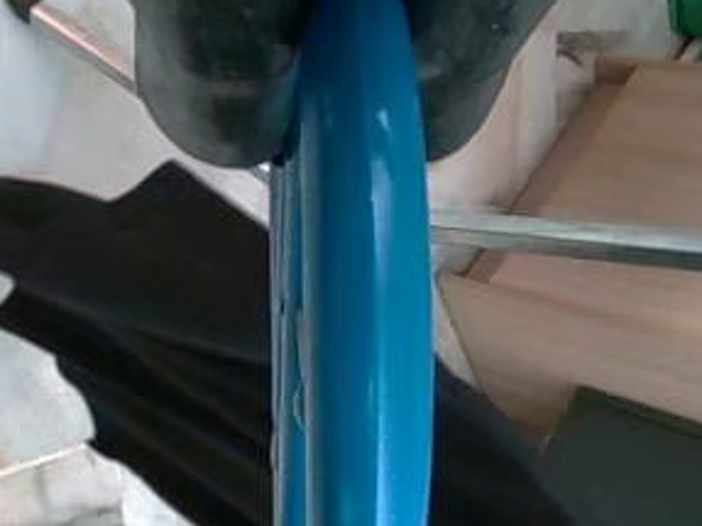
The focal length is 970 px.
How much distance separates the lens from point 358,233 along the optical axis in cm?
6.9

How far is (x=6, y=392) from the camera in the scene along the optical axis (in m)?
1.056

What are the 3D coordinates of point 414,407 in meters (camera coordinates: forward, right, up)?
(0.071, 0.005, -0.010)

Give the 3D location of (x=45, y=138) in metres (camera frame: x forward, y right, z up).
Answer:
(1.018, -0.329, 0.135)

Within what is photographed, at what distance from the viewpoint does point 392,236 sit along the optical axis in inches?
2.73

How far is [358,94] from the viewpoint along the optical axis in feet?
0.223

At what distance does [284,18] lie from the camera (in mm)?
69

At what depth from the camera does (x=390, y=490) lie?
70 millimetres

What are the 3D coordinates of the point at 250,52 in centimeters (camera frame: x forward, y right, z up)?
(7.1, -0.7, 1.6)

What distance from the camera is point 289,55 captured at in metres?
0.073

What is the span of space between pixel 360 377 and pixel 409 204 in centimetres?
1.3

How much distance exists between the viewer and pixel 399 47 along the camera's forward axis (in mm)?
69

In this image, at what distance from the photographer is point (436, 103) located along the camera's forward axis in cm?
8.1
